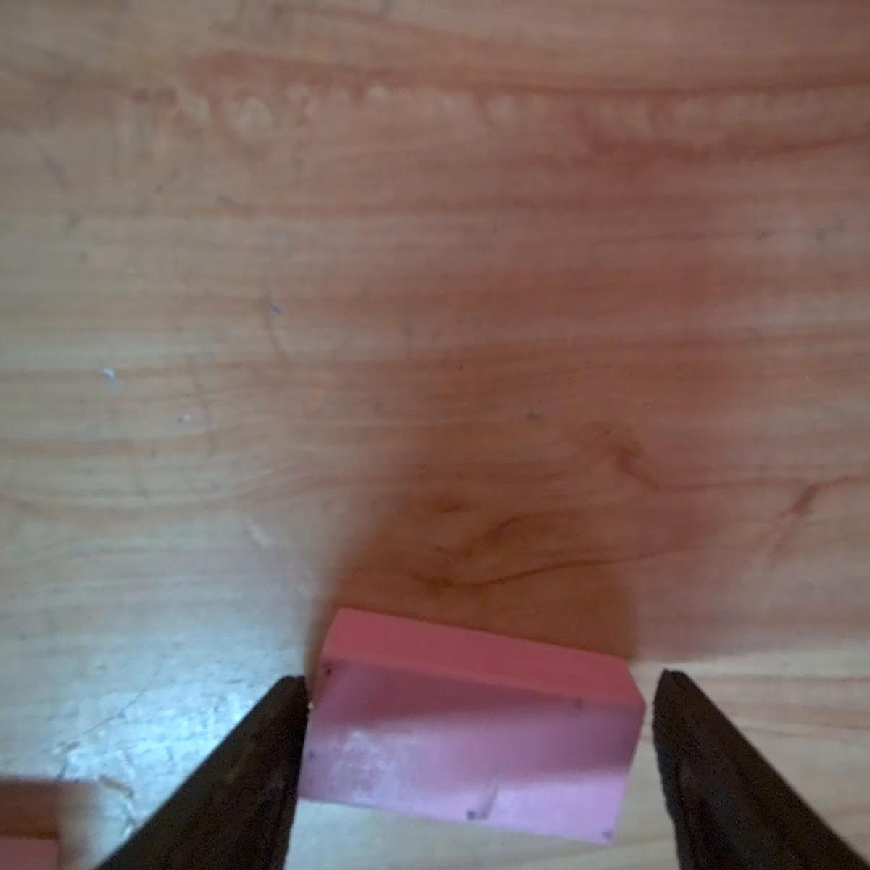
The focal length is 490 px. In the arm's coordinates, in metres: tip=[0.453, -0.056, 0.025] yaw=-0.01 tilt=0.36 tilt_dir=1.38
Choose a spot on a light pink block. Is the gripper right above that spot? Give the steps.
Light pink block: at (465, 752)
Spot straight below the gripper: (487, 705)
Offset right in the picture: about -0.005 m
Offset up in the picture: about -0.003 m
Picture right, in the arm's axes = (cos(yaw), sin(yaw)) = (cos(-0.01), sin(-0.01)) = (1.000, -0.010)
Picture up, in the arm's axes = (-sin(yaw), cos(yaw)) = (0.010, 1.000)
Move = offset right * picture right + offset up * picture up = -0.005 * (1.000, -0.010) + (-0.003) * (0.010, 1.000) = (-0.005, -0.003) m
New position = tip + move = (0.453, -0.056) + (-0.005, -0.003) = (0.448, -0.059) m
Distance to move = sqrt((-0.005)^2 + (-0.003)^2) = 0.006 m
Lined up (within 0.02 m)? 0.006 < 0.02, so yes
